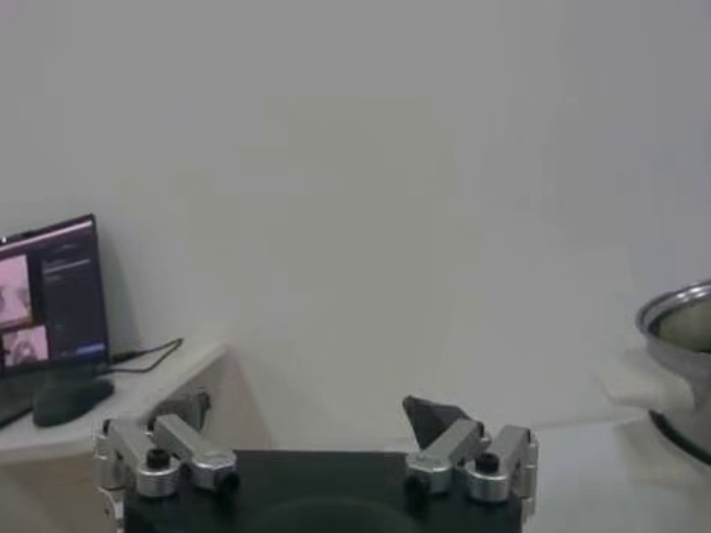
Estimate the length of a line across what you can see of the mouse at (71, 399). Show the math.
Actual size ≈ 9.6 cm
Edge pixels: (32, 410), (113, 389)
Size in the image = √((113 - 32)² + (410 - 389)²) = 84 px
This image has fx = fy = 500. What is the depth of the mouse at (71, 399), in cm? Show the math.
Depth = focal length · actual size / size in the image = 500 · 9.6 / 84 = 57.1 cm
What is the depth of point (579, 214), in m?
0.652
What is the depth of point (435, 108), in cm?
68.6
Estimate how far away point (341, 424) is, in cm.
78.2
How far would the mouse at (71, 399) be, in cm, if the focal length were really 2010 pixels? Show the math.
Depth = focal length · actual size / size in the image = 2010 · 9.6 / 84 = 229.7 cm
